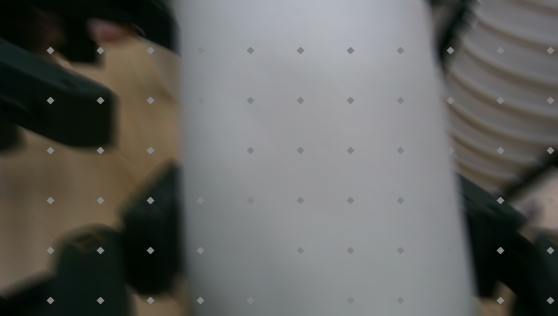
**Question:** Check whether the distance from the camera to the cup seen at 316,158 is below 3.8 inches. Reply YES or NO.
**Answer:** YES

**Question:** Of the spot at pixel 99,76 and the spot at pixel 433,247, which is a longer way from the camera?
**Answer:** The spot at pixel 99,76 lies farther out.

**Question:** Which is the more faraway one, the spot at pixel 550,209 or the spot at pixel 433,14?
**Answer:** The spot at pixel 550,209, I'd say.

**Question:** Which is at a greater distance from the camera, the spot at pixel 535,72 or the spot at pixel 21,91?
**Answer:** The spot at pixel 535,72 is more distant.

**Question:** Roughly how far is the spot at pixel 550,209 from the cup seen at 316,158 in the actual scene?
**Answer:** Approximately 10.1 inches.

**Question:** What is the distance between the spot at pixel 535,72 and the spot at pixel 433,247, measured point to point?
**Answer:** It's about 4.8 inches.

